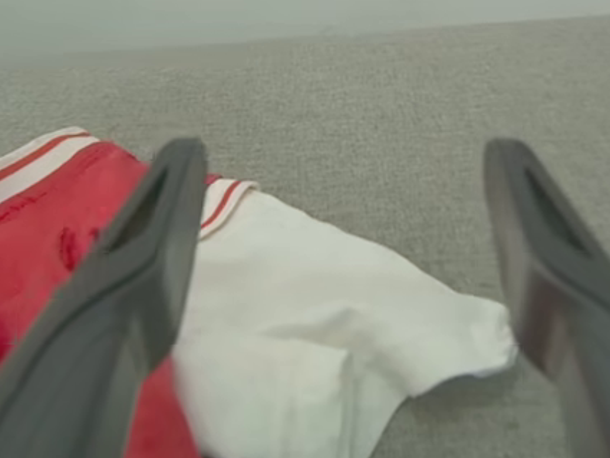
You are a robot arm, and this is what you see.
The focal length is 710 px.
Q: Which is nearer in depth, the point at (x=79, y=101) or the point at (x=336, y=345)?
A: point at (x=336, y=345)
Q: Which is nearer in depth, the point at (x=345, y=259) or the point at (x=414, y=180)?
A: point at (x=345, y=259)
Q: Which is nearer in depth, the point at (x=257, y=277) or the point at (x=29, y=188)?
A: point at (x=257, y=277)
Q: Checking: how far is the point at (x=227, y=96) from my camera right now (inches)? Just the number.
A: 13.3
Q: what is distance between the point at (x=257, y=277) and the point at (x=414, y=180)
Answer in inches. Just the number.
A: 3.3
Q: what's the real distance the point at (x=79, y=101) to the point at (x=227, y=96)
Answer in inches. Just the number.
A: 2.9
